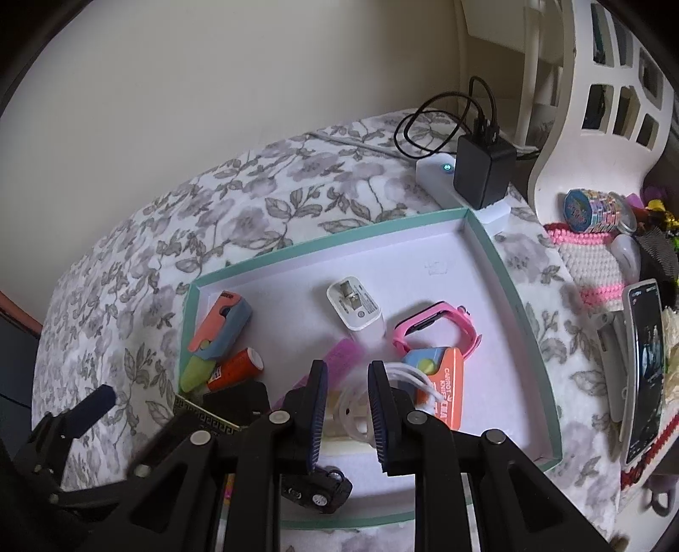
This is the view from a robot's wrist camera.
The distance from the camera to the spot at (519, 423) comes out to 0.153 metres.
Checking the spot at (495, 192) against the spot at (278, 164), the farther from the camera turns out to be the spot at (278, 164).
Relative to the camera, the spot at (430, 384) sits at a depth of 0.138 metres.
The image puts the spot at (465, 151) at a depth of 0.181 metres.
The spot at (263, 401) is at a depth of 0.193 metres.
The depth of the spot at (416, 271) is 0.230 metres.
